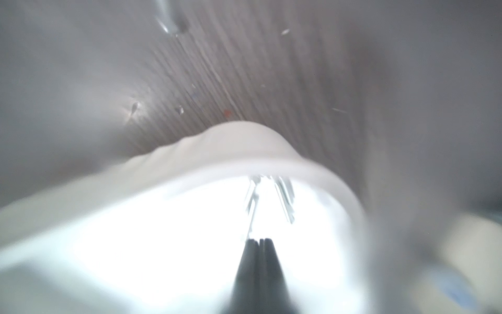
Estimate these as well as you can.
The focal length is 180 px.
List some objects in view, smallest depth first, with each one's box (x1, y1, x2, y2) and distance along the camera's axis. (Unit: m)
1. shiny metal object: [153, 0, 186, 35], 0.080 m
2. shiny metal object: [244, 176, 261, 239], 0.136 m

